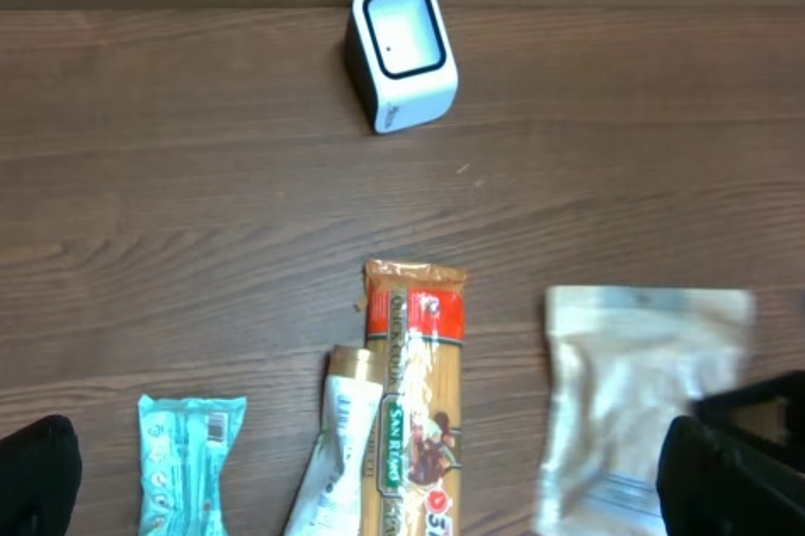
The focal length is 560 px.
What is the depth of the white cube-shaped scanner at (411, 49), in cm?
56.5
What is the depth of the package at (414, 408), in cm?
50.4
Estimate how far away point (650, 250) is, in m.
0.596
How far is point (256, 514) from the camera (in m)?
0.451
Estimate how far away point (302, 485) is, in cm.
46.3
